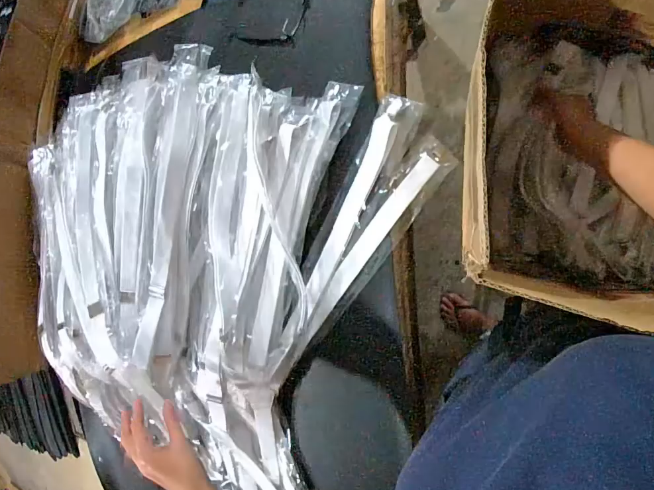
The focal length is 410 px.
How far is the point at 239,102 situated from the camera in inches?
20.95

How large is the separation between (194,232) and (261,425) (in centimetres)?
29.4

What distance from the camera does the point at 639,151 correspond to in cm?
28.6

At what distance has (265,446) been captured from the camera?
579 millimetres

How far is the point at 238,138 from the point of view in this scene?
535 mm

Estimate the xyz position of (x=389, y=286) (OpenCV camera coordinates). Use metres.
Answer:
(0.082, 0.054, 0.523)

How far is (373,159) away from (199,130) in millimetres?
249

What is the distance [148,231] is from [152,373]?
19.5cm

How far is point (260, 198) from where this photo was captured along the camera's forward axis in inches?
21.10

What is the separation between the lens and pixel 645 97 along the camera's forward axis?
435 millimetres

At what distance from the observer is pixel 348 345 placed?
0.547 m

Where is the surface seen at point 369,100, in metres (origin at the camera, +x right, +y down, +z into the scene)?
(0.048, -0.194, 0.524)

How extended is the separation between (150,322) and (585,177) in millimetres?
654

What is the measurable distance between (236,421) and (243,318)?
17.2cm

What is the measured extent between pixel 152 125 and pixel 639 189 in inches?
23.62

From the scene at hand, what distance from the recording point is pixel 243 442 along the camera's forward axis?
586 mm

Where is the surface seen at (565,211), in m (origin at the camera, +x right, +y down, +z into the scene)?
(0.342, -0.053, 0.515)

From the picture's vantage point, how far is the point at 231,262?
547mm
